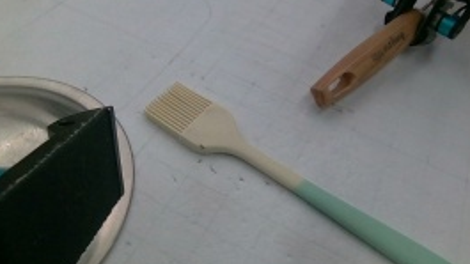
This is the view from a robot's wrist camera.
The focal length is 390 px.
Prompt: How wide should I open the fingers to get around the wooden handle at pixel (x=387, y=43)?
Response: about 0.02m

